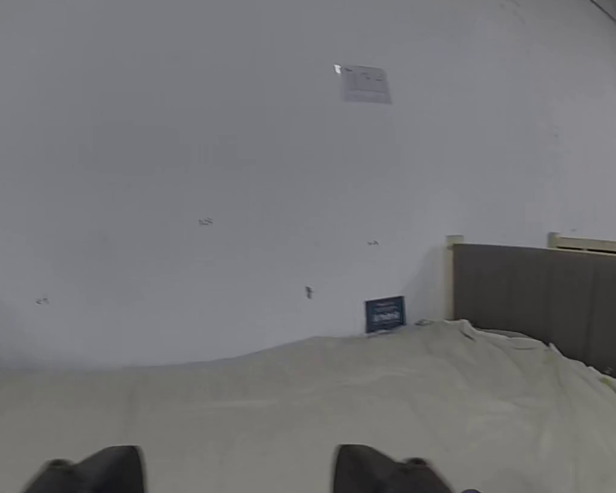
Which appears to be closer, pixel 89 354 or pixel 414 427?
pixel 414 427

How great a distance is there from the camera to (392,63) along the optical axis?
133.2 centimetres

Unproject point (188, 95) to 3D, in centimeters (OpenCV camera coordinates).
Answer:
(-39.6, -55.2, 109.0)

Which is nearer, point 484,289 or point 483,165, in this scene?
point 484,289

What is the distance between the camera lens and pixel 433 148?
4.538 feet

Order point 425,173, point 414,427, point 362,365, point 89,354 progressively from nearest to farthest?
point 414,427
point 362,365
point 89,354
point 425,173

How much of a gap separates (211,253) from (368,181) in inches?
25.48

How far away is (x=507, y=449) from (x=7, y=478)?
90.7 cm

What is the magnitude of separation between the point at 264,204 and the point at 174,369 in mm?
633

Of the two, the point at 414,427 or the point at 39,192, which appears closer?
the point at 414,427

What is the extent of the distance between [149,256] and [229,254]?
10.80 inches

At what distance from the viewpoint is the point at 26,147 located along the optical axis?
0.912 m

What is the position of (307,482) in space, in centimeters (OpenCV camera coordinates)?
(1.5, 36.2, 44.3)

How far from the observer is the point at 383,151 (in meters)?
1.312

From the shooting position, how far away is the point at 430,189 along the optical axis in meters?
1.375

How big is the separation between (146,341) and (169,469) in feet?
2.230

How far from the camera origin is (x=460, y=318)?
122.1 centimetres

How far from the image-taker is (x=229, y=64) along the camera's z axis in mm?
1132

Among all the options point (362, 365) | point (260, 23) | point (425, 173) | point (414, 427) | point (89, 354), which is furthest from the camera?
point (425, 173)

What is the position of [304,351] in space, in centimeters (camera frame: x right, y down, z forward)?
(-0.7, 34.1, 107.6)

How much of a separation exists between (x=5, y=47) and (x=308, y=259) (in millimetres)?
1524

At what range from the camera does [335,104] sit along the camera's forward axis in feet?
4.115

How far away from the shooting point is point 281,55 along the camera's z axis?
119.1 centimetres
